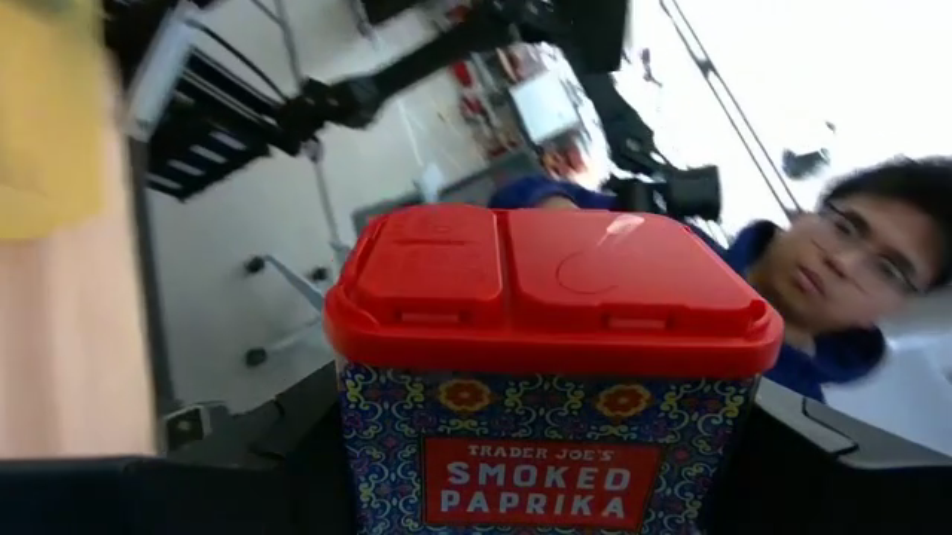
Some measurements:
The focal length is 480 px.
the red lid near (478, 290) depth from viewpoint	2.6 in
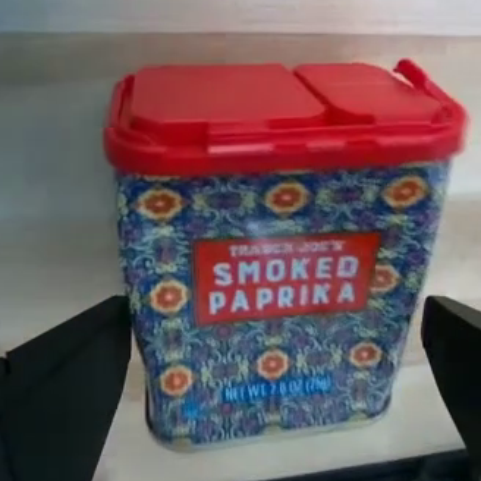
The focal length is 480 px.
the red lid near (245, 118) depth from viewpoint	3.1 in
